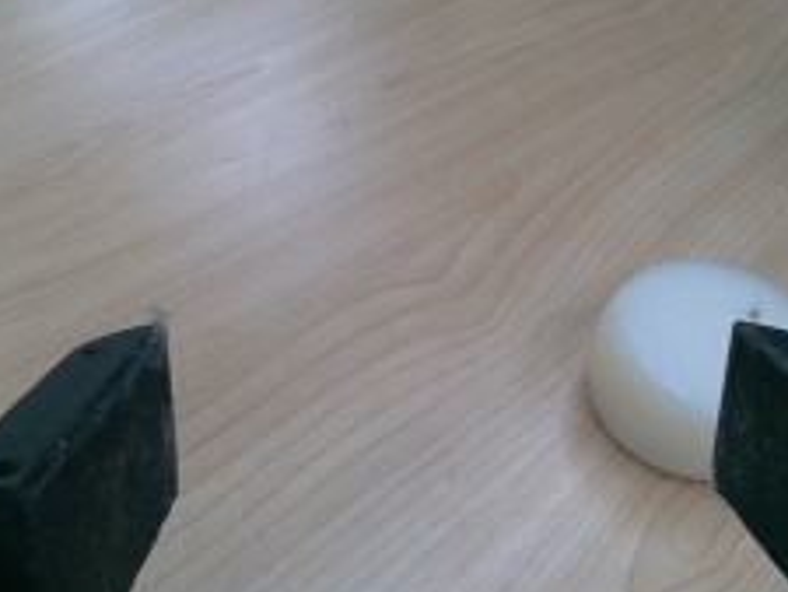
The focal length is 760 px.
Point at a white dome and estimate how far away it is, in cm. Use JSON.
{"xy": [691, 366], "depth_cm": 20.8}
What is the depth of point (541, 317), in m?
0.268
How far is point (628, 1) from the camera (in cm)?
41.8
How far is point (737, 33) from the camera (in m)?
0.398
